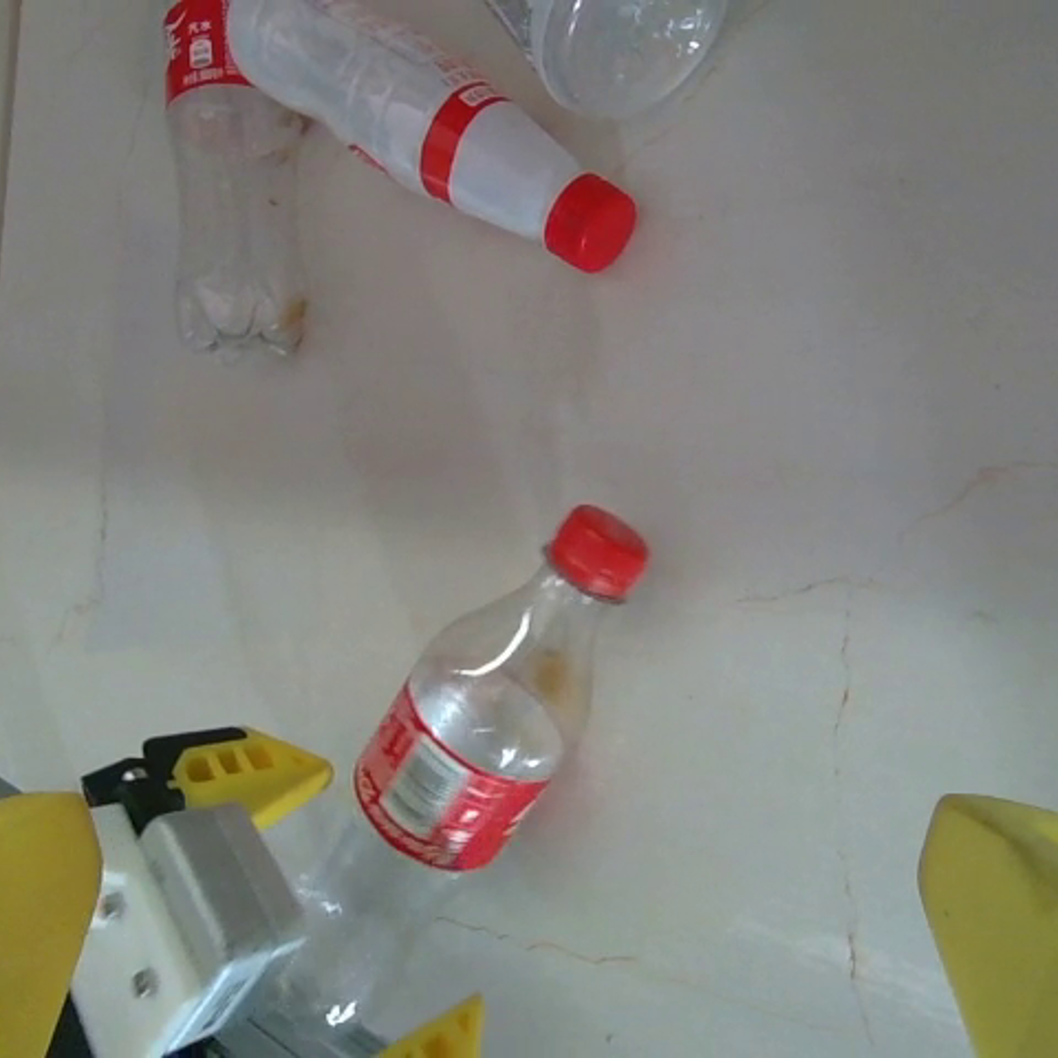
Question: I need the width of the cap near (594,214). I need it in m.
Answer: 0.028m

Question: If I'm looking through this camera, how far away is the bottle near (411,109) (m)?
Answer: 0.318m

